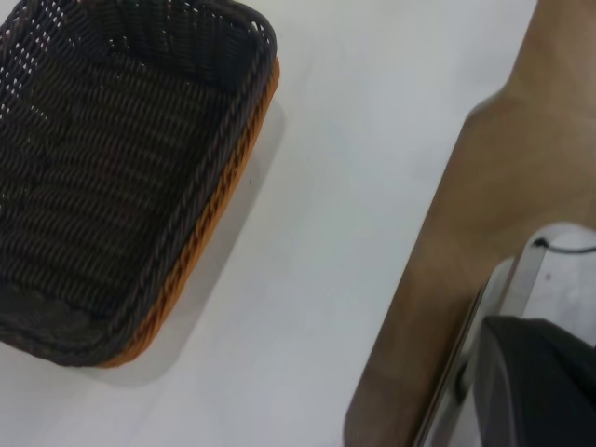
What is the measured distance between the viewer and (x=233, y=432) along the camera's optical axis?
46.3cm

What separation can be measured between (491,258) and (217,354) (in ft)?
3.190

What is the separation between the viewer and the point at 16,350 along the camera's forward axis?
0.484m

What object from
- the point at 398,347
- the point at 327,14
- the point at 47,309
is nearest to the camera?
the point at 47,309

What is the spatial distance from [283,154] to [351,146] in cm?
6.6

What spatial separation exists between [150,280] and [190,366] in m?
0.115

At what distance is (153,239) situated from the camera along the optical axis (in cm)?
50.6

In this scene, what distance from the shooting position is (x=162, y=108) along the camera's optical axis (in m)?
0.539

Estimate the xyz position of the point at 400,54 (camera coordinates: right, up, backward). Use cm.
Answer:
(9.8, 17.8, -58.0)

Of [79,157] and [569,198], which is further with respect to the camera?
[569,198]

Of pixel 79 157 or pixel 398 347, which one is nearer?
pixel 79 157

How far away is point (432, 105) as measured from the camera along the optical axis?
562mm

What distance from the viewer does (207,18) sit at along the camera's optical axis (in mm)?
470

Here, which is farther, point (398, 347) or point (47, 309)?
point (398, 347)

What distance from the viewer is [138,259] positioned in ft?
1.643

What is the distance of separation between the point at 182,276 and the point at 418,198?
0.230 metres

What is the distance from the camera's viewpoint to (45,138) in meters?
0.510

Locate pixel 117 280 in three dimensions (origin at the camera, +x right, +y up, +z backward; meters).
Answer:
(-0.160, -0.044, -0.494)

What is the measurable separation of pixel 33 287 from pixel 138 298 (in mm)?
154

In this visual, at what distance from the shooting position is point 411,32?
58.8cm

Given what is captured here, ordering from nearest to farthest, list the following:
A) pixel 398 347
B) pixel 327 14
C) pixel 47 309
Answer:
pixel 47 309 → pixel 327 14 → pixel 398 347

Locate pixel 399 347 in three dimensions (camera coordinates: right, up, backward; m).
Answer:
(0.211, -0.259, -1.256)

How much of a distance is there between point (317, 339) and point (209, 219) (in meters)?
0.140
